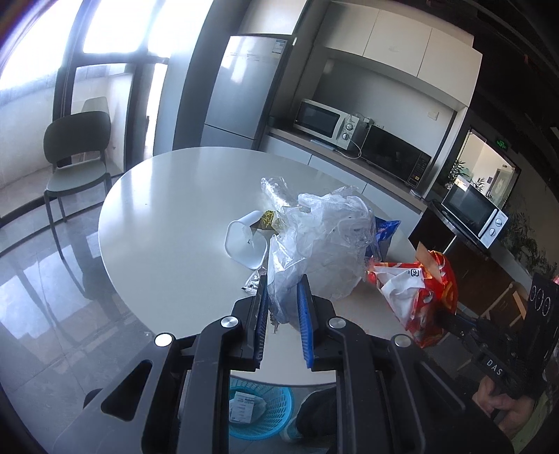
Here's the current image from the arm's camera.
camera range to the spot at pixel [452, 303]: 14.5 centimetres
camera range to the spot at pixel [238, 212]: 38.6 centimetres
camera range to the spot at pixel [131, 161]: 163.3 centimetres
